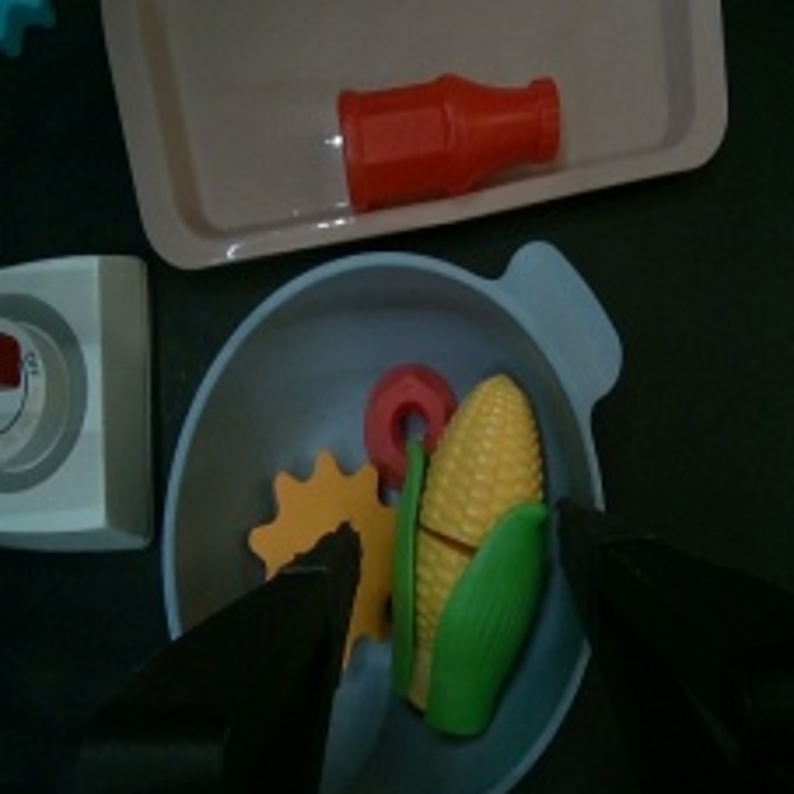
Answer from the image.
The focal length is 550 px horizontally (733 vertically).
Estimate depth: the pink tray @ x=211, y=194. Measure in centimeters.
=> 20.9
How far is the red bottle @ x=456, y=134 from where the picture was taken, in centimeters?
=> 19.3
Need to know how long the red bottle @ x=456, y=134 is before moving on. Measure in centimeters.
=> 7.9
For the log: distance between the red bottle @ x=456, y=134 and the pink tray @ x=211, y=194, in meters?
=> 0.096
